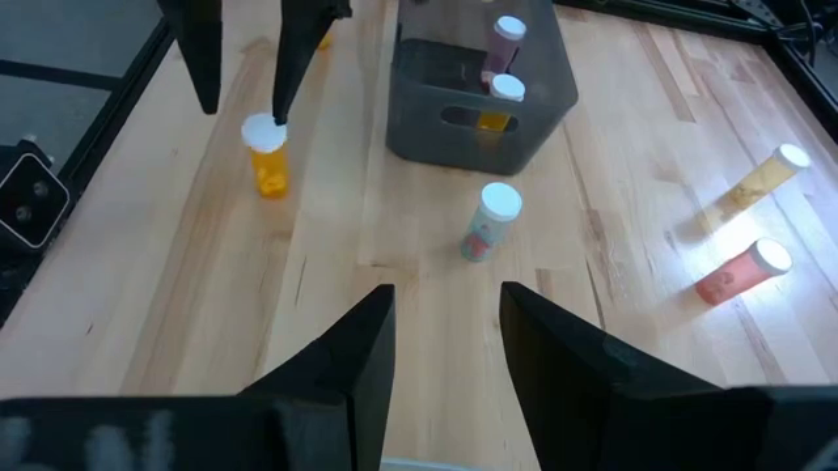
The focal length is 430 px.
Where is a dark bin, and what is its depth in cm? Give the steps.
Pixel: (440, 98)
Endpoints: (390, 87), (575, 87)
Span in the image = 575 - 390 = 185 px
Actual span ≈ 13.5 cm
Depth = focal length · actual span / span in the image = 430 · 13.5 / 185 = 31.4 cm
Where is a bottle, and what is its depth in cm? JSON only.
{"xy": [263, 132], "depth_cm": 25.9}
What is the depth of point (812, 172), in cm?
45.2
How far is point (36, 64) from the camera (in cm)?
144.9
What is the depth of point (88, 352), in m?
0.228
